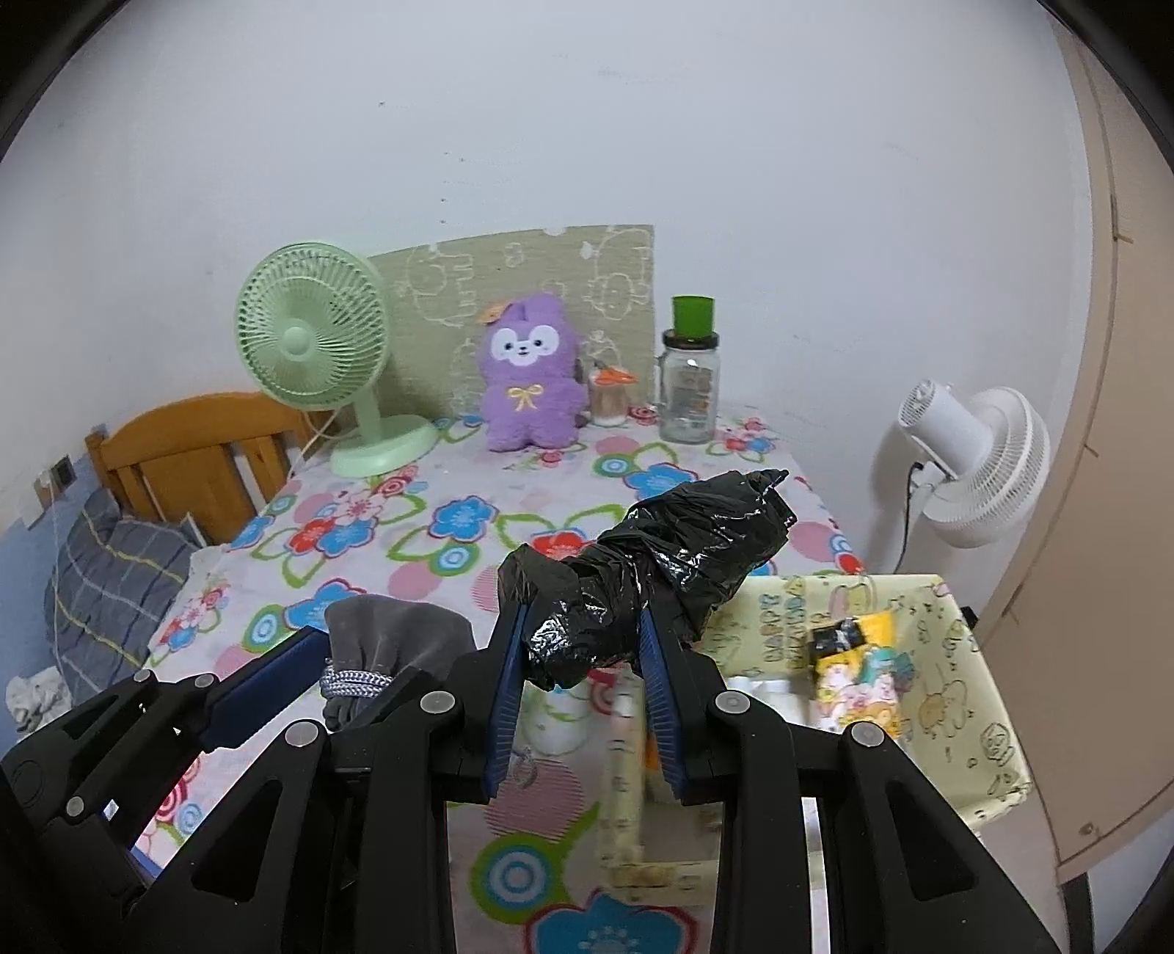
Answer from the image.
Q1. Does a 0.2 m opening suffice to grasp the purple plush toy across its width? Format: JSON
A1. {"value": true}

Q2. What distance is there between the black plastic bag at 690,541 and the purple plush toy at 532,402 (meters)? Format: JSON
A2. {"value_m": 0.461}

